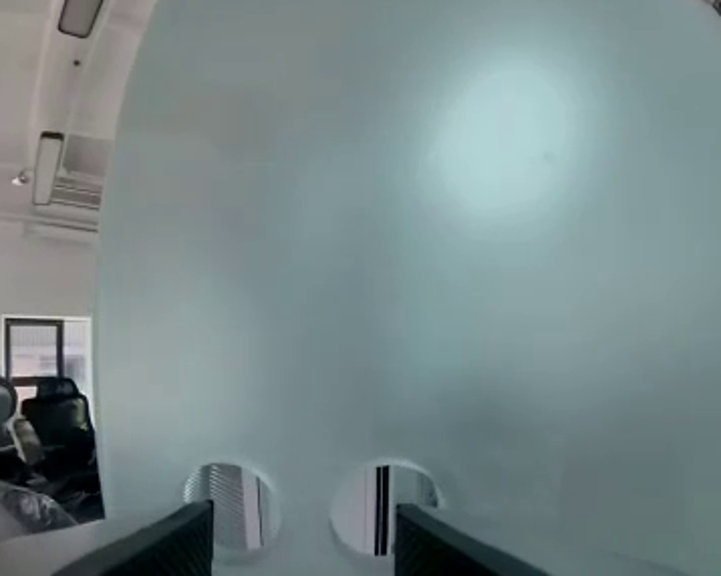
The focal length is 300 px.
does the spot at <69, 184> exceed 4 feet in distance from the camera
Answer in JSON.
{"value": true}
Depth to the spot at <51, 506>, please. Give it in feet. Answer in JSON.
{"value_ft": 1.5}
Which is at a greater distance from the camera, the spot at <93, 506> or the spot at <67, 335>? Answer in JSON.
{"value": "spot at <67, 335>"}
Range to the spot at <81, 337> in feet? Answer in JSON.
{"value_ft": 9.0}
